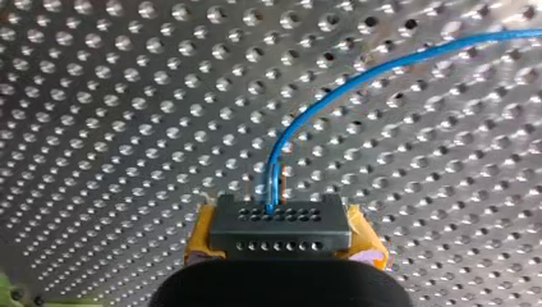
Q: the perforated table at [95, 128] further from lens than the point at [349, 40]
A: Yes
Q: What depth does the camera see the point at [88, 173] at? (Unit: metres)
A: Around 0.306 metres.
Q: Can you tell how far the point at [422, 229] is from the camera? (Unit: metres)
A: The depth is 0.270 metres.
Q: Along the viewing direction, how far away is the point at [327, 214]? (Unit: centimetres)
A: 11.9 centimetres or so.
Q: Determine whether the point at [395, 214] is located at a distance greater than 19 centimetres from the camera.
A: Yes
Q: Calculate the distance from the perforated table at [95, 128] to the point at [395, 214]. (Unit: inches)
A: About 8.7 inches apart.
